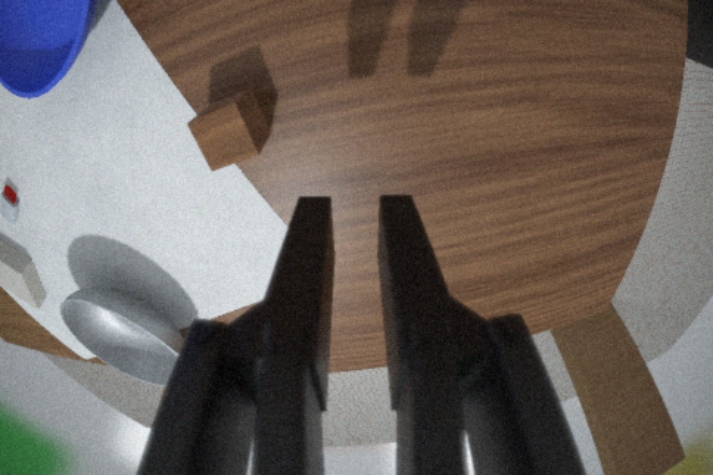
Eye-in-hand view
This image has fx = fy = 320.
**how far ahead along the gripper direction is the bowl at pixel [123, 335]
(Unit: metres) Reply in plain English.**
Moving straight along its axis, the tool tip reaches the level of the bowl at pixel [123, 335] after 0.052 metres.

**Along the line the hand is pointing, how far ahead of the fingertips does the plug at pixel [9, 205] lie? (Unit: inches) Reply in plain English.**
Along the gripper's pointing direction, the plug at pixel [9, 205] lies ahead of the fingertips by 1.8 inches.

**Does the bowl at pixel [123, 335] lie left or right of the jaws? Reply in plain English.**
To reach the bowl at pixel [123, 335], the hand has to go left.

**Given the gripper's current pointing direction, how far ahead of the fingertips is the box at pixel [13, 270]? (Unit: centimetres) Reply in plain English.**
Along where the gripper points, the separation between its tips and the box at pixel [13, 270] is 3.6 centimetres.

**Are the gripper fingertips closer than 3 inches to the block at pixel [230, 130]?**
yes

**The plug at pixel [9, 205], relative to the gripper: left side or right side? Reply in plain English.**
To line up with the plug at pixel [9, 205], the gripper must shift left.

